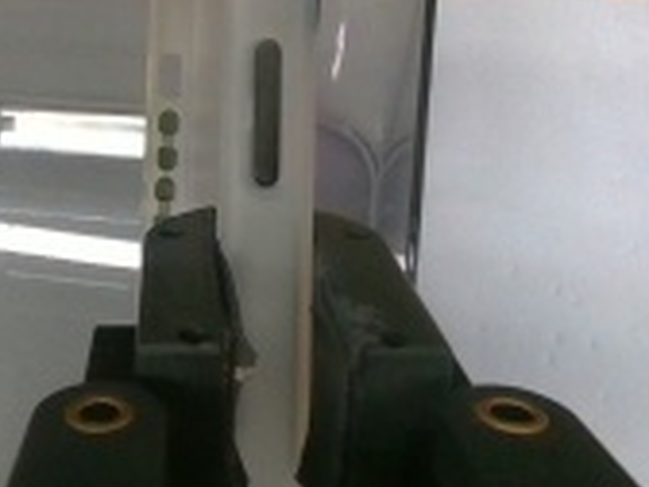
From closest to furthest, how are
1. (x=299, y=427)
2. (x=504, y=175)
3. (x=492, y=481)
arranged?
1. (x=492, y=481)
2. (x=299, y=427)
3. (x=504, y=175)

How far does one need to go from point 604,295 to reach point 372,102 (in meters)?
0.074

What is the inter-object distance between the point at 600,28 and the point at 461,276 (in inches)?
3.12

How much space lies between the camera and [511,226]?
221mm

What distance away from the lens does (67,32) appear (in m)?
0.237

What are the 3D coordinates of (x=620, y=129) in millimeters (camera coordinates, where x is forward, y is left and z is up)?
(230, -73, 29)

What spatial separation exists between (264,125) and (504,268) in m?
0.140

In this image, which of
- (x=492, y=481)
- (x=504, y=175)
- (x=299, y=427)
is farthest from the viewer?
(x=504, y=175)

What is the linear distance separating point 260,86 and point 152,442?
0.126 ft

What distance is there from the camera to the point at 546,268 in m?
0.218

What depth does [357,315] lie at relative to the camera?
0.084 meters

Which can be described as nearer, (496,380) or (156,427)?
(156,427)

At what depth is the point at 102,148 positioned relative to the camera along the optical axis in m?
0.226

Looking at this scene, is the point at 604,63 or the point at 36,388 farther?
the point at 604,63

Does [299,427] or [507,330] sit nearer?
[299,427]

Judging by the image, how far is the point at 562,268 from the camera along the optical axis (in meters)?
0.218

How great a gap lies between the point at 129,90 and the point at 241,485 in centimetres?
16.8

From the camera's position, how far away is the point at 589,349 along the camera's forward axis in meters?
0.212

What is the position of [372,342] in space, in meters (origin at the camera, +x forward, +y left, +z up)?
(0.079, -0.004, -0.009)

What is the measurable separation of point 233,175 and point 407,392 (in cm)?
2.8

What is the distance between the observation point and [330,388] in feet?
0.270

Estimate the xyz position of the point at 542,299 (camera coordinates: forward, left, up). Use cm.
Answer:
(21.5, -5.1, -1.4)

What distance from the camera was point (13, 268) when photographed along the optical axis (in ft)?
0.703
